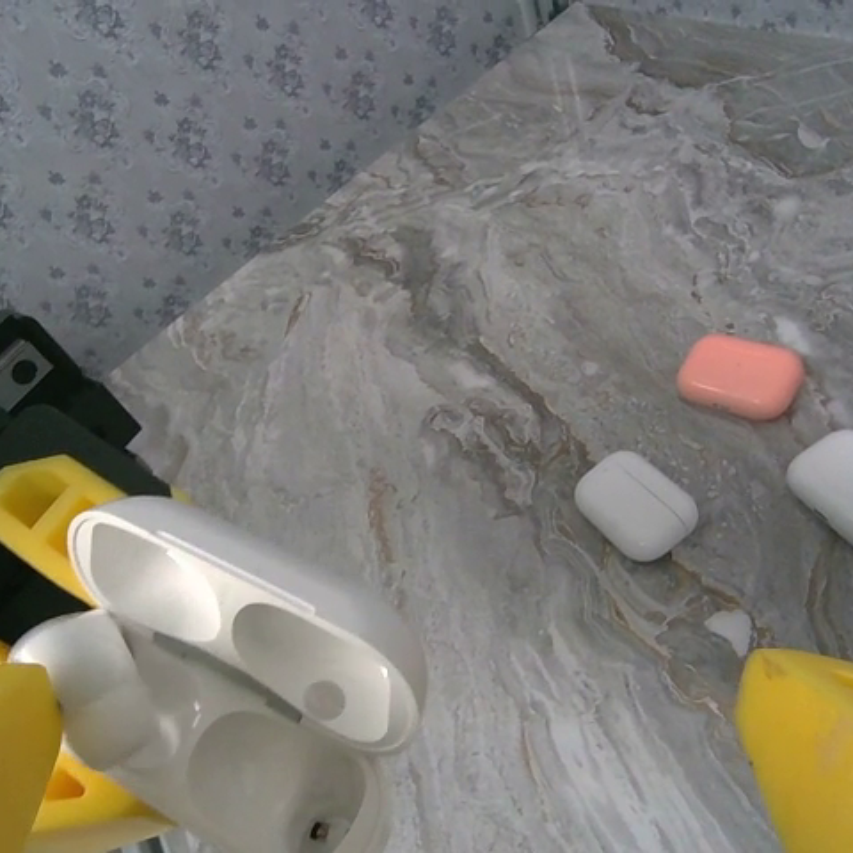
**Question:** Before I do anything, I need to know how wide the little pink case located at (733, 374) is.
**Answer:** ~42 millimetres

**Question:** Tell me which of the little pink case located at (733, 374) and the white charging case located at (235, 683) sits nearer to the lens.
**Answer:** the white charging case

